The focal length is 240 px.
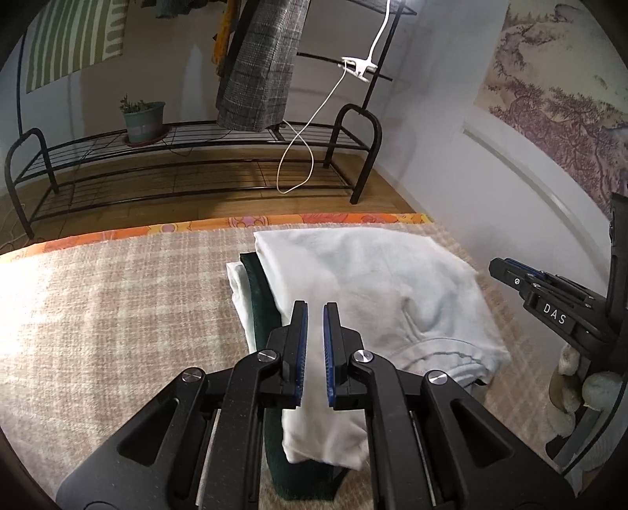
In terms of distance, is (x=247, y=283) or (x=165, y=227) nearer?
(x=247, y=283)

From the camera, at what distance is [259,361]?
0.08 metres

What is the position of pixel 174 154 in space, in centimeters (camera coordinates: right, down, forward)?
(-65.5, -44.0, 93.1)

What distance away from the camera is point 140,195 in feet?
2.38

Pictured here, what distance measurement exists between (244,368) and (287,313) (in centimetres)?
9.0

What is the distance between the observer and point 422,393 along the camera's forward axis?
2.54 inches

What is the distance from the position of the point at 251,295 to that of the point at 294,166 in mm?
1026

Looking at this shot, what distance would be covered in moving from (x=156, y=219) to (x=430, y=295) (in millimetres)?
815

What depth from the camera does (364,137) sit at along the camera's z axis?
1.25 m

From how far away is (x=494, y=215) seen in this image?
2.445ft

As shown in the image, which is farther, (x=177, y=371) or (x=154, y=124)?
(x=154, y=124)

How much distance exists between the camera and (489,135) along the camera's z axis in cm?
67.7

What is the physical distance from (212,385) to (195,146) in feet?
2.51

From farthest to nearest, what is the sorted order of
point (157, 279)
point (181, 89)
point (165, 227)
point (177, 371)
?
point (181, 89), point (165, 227), point (157, 279), point (177, 371)

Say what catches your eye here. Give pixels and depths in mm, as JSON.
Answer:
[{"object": "folded pale white cotton garment", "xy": [385, 283], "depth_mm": 206}]

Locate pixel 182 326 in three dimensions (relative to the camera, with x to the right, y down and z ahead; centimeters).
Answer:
(-12.2, 7.2, 19.1)

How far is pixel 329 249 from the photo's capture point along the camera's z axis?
0.22 meters

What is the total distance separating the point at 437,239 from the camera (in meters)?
0.43
